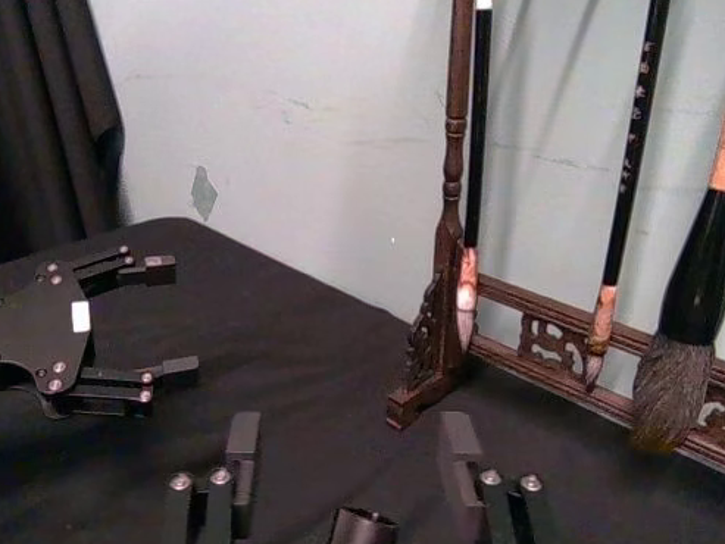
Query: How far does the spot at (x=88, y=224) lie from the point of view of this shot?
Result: about 900 mm
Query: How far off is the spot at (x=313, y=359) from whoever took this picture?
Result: about 486 mm
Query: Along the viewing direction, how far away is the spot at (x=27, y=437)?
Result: about 405 mm
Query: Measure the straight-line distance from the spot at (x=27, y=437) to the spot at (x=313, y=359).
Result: about 222 mm
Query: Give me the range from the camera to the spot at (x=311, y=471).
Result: about 377 mm
